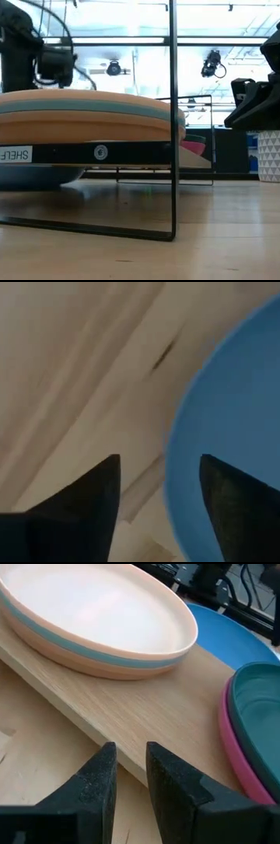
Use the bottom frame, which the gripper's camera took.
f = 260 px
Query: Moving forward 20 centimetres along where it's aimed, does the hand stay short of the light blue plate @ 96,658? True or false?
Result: False
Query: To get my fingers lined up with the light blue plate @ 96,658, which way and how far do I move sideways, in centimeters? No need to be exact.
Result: left 2
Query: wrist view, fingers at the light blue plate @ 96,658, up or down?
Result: up
